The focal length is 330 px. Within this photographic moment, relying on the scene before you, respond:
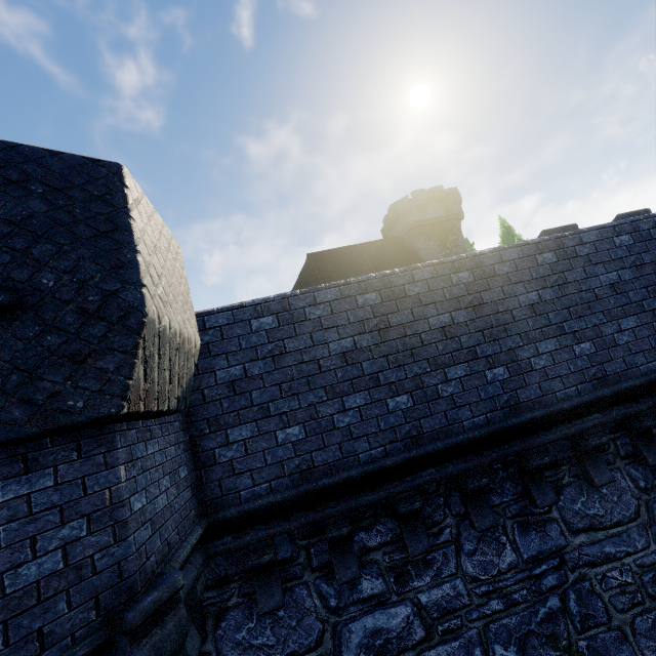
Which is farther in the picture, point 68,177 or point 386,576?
point 386,576

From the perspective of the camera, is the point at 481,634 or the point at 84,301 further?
the point at 481,634

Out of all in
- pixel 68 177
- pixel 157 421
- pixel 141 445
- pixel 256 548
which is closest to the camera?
pixel 68 177

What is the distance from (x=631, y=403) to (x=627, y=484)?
4.21 ft

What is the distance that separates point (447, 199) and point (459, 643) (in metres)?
40.7

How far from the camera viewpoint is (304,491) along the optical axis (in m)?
4.00

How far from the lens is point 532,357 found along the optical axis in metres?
4.81

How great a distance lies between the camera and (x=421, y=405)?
4461 mm

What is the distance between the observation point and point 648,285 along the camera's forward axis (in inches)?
210

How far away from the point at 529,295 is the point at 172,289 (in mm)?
4944

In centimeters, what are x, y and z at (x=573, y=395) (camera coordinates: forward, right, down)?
(475, 356, 97)

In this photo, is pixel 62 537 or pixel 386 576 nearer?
pixel 62 537

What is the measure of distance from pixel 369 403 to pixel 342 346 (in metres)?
0.83

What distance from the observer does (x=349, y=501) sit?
416 centimetres

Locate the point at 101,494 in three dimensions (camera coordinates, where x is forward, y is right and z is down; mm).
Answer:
(2250, -1550, 1143)

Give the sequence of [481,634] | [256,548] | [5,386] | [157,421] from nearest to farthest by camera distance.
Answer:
[5,386] → [157,421] → [256,548] → [481,634]

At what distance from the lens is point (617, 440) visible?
5.21 m

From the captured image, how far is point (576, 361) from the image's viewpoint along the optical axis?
16.0 ft

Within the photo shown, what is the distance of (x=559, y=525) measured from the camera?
15.8 ft

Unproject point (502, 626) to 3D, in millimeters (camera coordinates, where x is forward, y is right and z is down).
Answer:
(4434, 2362, 4039)

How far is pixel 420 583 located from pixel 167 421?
3960mm

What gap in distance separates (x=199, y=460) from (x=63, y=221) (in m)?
2.93

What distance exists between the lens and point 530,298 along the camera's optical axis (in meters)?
5.02
